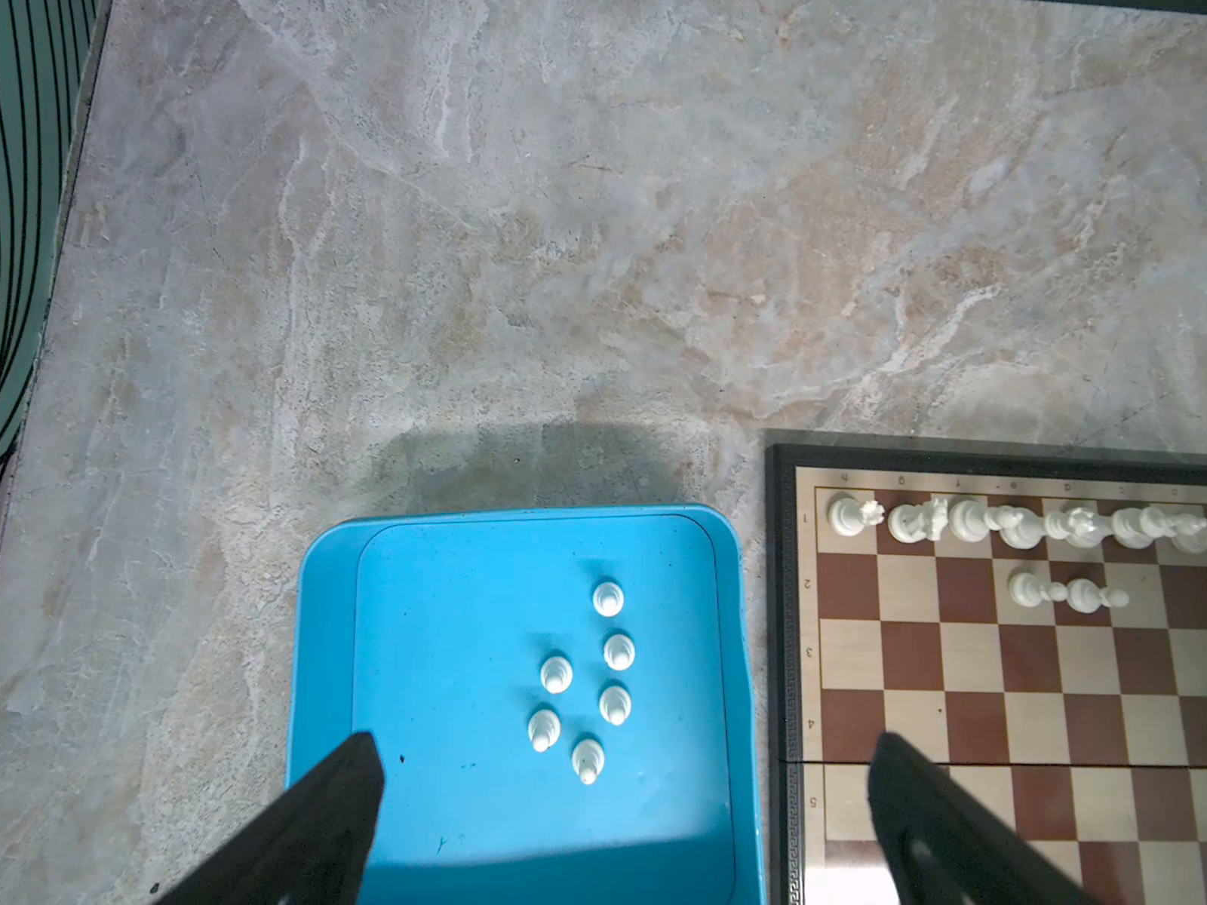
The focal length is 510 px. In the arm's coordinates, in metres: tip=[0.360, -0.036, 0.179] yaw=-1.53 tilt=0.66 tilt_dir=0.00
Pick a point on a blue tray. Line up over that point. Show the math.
Blue tray: at (440, 605)
Where the gripper would land: (607, 640)
Offset right in the picture: about -0.084 m
Offset up in the picture: about 0.016 m
Picture right, in the arm's axes = (cos(yaw), sin(yaw)) = (cos(-1.53), sin(-1.53)) = (0.041, -0.999)
Picture up, in the arm's axes = (-sin(yaw), cos(yaw)) = (0.999, 0.041)
Move = offset right * picture right + offset up * picture up = -0.084 * (0.041, -0.999) + 0.016 * (0.999, 0.041) = (0.013, 0.085) m
Target = tip + move = (0.360, -0.036) + (0.013, 0.085) = (0.373, 0.049) m
Distance to move = sqrt(0.013^2 + 0.085^2) = 0.086 m
Lined up to begin with (within 0.02 m)? 0.086 >= 0.02, so no
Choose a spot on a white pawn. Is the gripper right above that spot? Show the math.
White pawn: at (546, 721)
Where the gripper would land: (607, 640)
Offset right in the picture: about -0.029 m
Offset up in the picture: about -0.035 m
Picture right, in the arm's axes = (cos(yaw), sin(yaw)) = (cos(-1.53), sin(-1.53)) = (0.041, -0.999)
Picture up, in the arm's axes = (-sin(yaw), cos(yaw)) = (0.999, 0.041)
Move = offset right * picture right + offset up * picture up = -0.029 * (0.041, -0.999) + (-0.035) * (0.999, 0.041) = (-0.036, 0.028) m
Target = tip + move = (0.360, -0.036) + (-0.036, 0.028) = (0.324, -0.008) m
Distance to move = sqrt((-0.036)^2 + 0.028^2) = 0.046 m
Lined up (within 0.02 m)? 0.046 >= 0.02, so no
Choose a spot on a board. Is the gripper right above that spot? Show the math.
Board: at (1134, 727)
Where the gripper would land: (607, 640)
Offset right in the picture: about 0.266 m
Offset up in the picture: about -0.040 m
Picture right, in the arm's axes = (cos(yaw), sin(yaw)) = (cos(-1.53), sin(-1.53)) = (0.041, -0.999)
Picture up, in the arm's axes = (-sin(yaw), cos(yaw)) = (0.999, 0.041)
Move = offset right * picture right + offset up * picture up = 0.266 * (0.041, -0.999) + (-0.040) * (0.999, 0.041) = (-0.029, -0.267) m
Target = tip + move = (0.360, -0.036) + (-0.029, -0.267) = (0.331, -0.303) m
Distance to move = sqrt((-0.029)^2 + (-0.267)^2) = 0.269 m
Lined up (within 0.02 m)? 0.269 >= 0.02, so no
